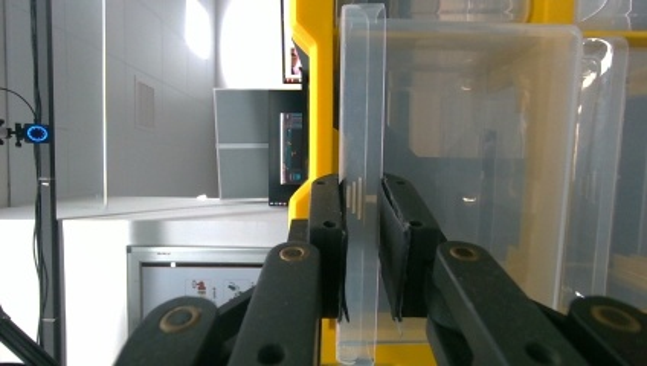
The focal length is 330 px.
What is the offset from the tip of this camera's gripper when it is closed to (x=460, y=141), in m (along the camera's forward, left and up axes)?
(0.007, -0.040, 0.023)

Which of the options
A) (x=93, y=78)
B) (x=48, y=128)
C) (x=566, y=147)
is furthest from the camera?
(x=93, y=78)

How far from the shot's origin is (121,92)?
2.550 m

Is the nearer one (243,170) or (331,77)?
(331,77)

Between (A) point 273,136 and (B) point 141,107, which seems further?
(B) point 141,107

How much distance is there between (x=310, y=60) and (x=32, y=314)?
1.755 metres

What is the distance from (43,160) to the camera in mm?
1246

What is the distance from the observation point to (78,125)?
2159 millimetres

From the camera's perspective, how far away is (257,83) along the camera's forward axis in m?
3.861

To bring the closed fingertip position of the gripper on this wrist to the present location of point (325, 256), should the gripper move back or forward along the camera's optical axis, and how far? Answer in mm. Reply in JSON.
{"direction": "back", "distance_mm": 34}

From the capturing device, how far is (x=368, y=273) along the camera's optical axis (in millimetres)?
91

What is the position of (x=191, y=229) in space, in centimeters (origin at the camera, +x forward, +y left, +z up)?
(131.6, 52.9, -18.4)

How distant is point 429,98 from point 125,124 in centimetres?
297.4

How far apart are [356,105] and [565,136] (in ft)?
0.214

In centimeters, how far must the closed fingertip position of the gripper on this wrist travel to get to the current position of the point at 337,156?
2.0

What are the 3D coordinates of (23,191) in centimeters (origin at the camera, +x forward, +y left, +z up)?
(173.9, 159.1, -4.3)

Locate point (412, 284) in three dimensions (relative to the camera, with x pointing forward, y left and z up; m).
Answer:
(0.079, -0.021, -0.024)

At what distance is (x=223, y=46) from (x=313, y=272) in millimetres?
4330

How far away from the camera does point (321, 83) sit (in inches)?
5.00

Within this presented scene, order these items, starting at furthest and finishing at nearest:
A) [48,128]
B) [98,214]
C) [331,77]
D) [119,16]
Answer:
[119,16] > [98,214] > [48,128] > [331,77]

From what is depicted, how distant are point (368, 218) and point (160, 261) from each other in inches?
56.31

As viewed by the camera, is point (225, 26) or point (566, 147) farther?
point (225, 26)

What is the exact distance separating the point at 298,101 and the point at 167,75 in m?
2.128

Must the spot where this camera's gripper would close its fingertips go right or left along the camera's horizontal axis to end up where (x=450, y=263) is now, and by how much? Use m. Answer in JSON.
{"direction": "right", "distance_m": 0.017}

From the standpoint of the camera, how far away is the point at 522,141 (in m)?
0.115

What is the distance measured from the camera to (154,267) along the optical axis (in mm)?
1322

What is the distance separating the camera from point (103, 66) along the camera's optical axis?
2330mm
